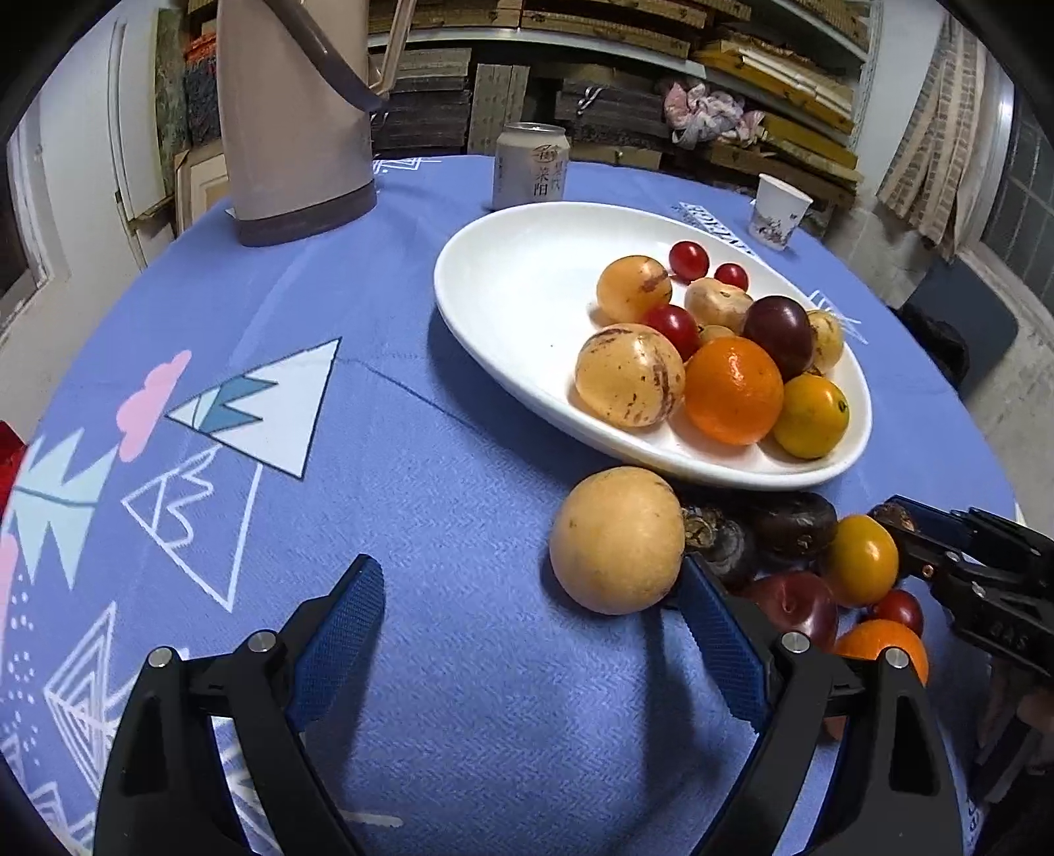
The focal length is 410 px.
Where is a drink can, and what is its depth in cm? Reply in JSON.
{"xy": [531, 165], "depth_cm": 27.6}
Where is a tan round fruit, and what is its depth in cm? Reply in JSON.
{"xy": [616, 540], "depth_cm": 10.5}
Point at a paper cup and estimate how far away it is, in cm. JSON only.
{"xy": [778, 211], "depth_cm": 34.9}
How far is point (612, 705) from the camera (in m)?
0.107
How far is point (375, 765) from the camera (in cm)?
8.7
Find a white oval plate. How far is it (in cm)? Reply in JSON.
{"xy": [527, 277], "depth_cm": 23.3}
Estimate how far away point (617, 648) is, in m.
0.119
